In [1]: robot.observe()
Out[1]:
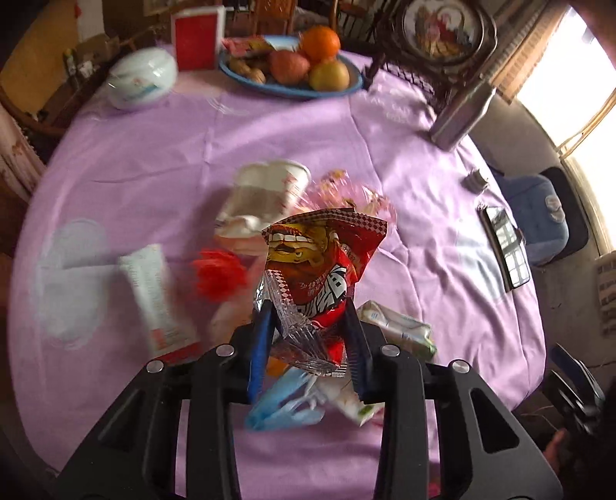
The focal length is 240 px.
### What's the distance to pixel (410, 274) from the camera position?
about 10.6 inches

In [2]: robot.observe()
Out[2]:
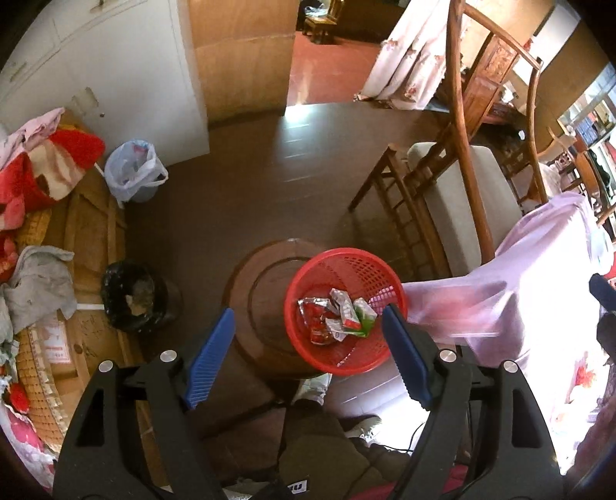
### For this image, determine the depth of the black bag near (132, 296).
about 28.5 inches

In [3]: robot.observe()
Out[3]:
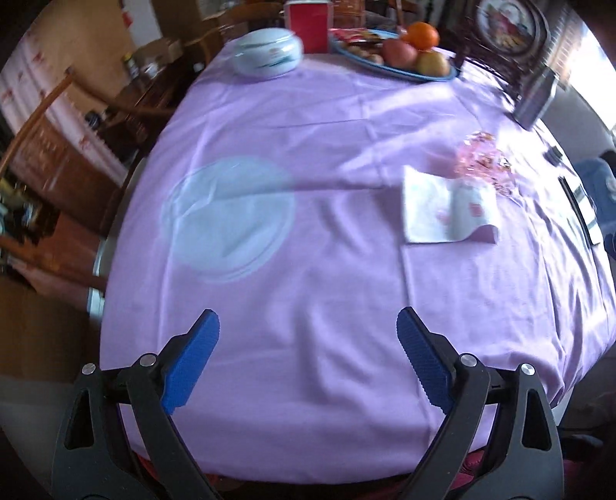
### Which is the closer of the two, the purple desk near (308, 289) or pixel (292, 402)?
pixel (292, 402)

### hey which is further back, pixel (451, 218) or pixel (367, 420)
pixel (451, 218)

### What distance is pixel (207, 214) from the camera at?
about 9.4 inches

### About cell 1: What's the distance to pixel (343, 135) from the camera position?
about 13.4 inches

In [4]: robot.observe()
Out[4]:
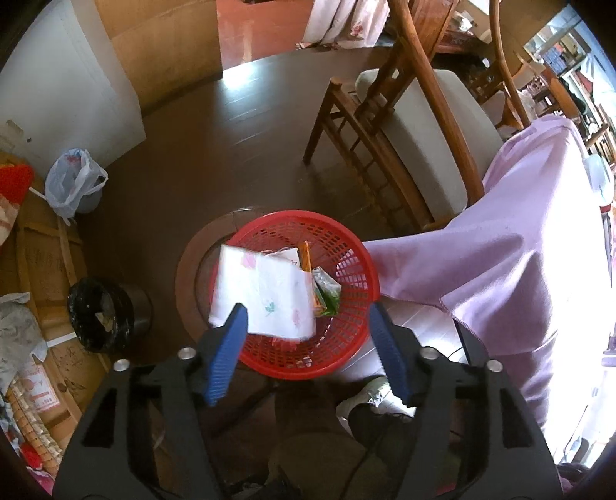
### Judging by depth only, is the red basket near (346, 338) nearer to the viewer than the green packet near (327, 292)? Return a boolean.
true

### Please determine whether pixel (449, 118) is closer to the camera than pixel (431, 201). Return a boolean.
true

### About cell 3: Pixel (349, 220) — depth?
about 9.2 inches

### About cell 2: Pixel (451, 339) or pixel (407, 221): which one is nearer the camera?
pixel (451, 339)

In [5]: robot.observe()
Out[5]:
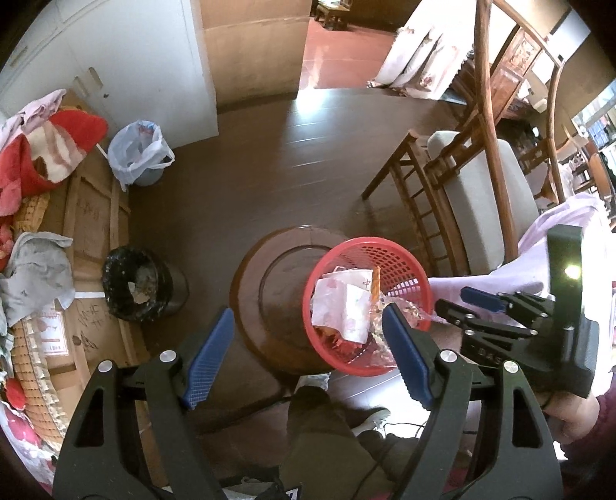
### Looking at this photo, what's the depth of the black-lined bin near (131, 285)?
about 27.3 inches

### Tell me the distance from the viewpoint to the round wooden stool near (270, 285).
about 19.3 inches

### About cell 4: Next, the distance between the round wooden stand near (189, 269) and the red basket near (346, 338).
about 12.6 inches

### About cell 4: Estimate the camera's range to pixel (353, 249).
about 12.1 inches

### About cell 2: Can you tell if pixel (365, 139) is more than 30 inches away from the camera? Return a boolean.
true

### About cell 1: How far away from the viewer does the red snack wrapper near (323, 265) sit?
about 4.8 inches

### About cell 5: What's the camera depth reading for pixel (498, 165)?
about 13.8 inches

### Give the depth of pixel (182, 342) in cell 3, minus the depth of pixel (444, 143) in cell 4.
-14.9 inches

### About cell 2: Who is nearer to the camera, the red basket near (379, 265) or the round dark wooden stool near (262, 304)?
the red basket

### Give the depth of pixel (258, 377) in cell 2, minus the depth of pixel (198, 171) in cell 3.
21.4 inches

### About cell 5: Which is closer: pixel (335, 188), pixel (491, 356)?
pixel (491, 356)

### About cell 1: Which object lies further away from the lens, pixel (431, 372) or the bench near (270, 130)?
the bench near (270, 130)

